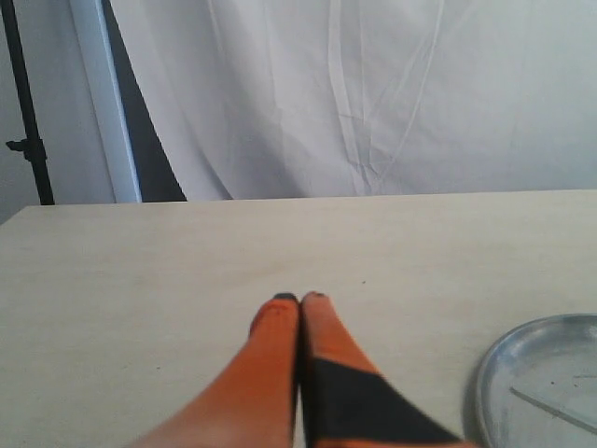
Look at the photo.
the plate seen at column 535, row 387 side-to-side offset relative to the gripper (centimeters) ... right by 16.8
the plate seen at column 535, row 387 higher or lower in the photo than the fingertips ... lower
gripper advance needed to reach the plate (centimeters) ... 16.3
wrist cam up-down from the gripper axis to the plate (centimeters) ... down by 16.7
